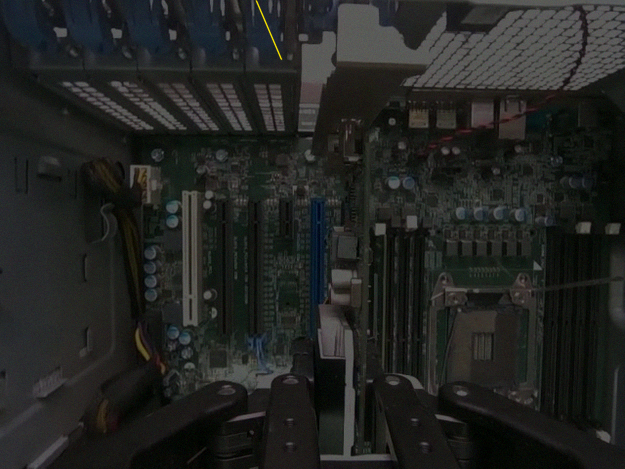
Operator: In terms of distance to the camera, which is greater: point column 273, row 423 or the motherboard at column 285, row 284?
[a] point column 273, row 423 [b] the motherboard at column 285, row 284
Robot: b
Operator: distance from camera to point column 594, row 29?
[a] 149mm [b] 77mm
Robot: a
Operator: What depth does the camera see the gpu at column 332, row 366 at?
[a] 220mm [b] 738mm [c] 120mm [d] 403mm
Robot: c
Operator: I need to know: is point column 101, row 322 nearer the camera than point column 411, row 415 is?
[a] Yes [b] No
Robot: b
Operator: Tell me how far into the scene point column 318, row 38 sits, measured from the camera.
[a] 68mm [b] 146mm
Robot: b
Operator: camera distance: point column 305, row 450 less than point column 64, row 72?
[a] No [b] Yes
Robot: b
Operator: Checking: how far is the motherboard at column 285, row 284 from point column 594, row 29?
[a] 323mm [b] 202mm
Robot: b
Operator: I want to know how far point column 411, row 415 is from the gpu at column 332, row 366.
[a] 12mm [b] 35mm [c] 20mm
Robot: b
